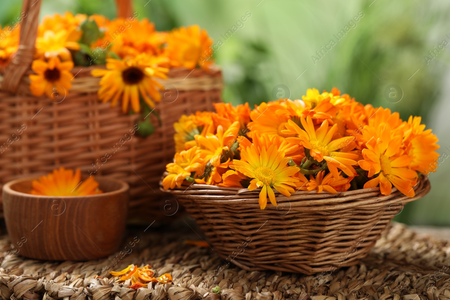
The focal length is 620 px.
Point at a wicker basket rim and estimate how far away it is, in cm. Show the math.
Pixel: (296, 197)
Edge pixels: (161, 190), (427, 192)
Size in the image = √((427 - 161)² + (192 - 190)²) = 266 px
Real size ≈ 19.8 cm
Distance = focal length · real size / size in the image = 620 · 19.8 / 266 = 46.2 cm
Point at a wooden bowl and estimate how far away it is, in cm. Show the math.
Pixel: (65, 221)
Edge pixels: (5, 221), (125, 221)
Size in the image = 125 - 5 = 120 px
Real size ≈ 10.2 cm
Distance = focal length · real size / size in the image = 620 · 10.2 / 120 = 52.7 cm
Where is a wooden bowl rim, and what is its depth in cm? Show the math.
Pixel: (43, 197)
Edge pixels: (2, 191), (128, 189)
Size in the image = √((128 - 2)² + (191 - 189)²) = 126 px
Real size ≈ 11.0 cm
Distance = focal length · real size / size in the image = 620 · 11.0 / 126 = 54.1 cm
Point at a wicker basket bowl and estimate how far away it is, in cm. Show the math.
Pixel: (292, 225)
Edge pixels: (159, 187), (423, 196)
Size in the image = √((423 - 159)² + (196 - 187)²) = 264 px
Real size ≈ 20.5 cm
Distance = focal length · real size / size in the image = 620 · 20.5 / 264 = 48.1 cm
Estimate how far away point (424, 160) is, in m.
0.493
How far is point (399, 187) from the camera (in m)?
0.466
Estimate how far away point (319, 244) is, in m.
0.476
